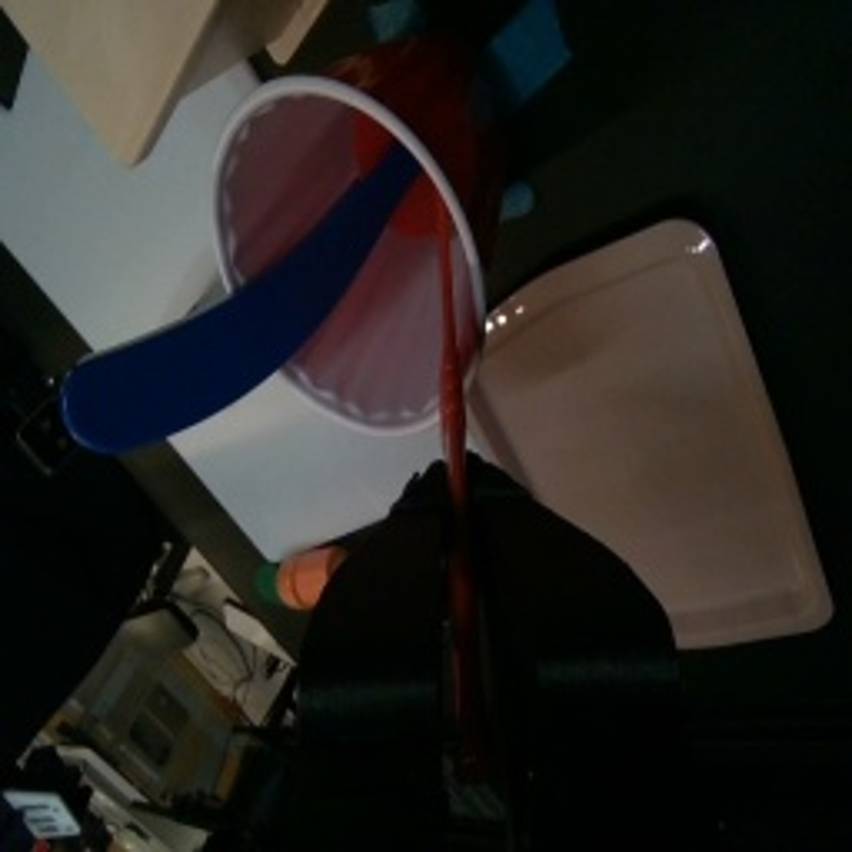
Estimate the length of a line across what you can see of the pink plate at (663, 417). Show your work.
True span ≈ 22.6 cm
Opposite edges: (572, 265), (707, 648)
Span in the image = sqrt((707 - 572)^2 + (648 - 265)^2) = 406 px
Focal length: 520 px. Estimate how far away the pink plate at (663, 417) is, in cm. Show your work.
Depth = focal length * true span / span in the image = 520 * 22.6 / 406 = 28.9 cm
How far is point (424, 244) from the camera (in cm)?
23.7
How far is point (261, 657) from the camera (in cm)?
271.9
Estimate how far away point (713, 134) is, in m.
0.211
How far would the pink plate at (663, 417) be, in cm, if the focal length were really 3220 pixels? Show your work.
Depth = focal length * true span / span in the image = 3220 * 22.6 / 406 = 179.2 cm
